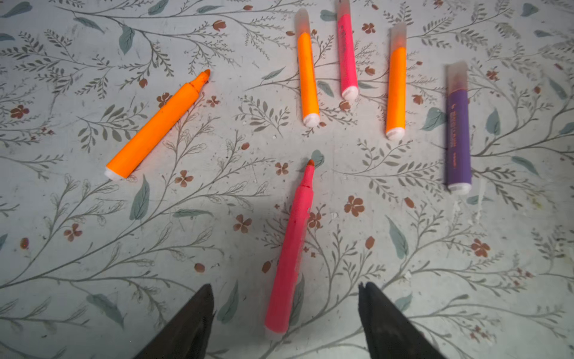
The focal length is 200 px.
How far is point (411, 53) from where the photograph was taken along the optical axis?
0.225 m

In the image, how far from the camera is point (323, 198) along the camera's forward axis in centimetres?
17.0

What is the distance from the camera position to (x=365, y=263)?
15.5cm

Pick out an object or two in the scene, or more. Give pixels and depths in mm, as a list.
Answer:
- uncapped pink-red plastic marker (293, 236): 147 mm
- floral table (93, 248): 150 mm
- purple capped marker pen (458, 136): 181 mm

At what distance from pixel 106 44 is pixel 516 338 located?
17.06 inches

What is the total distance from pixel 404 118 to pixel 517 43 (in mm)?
198

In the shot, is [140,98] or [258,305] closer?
[258,305]

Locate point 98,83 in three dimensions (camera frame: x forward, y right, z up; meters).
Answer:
(0.196, -0.184, 0.088)

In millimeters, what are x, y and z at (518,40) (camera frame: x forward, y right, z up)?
(238, 273, 154)

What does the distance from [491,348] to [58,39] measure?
46.3cm

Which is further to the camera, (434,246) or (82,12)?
(82,12)

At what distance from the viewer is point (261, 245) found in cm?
15.6

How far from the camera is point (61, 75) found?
7.76 inches

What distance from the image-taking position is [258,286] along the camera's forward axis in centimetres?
14.7

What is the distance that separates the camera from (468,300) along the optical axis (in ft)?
0.493

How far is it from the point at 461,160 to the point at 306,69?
0.156 meters

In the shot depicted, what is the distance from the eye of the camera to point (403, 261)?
0.157m

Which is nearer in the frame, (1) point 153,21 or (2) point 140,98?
(2) point 140,98
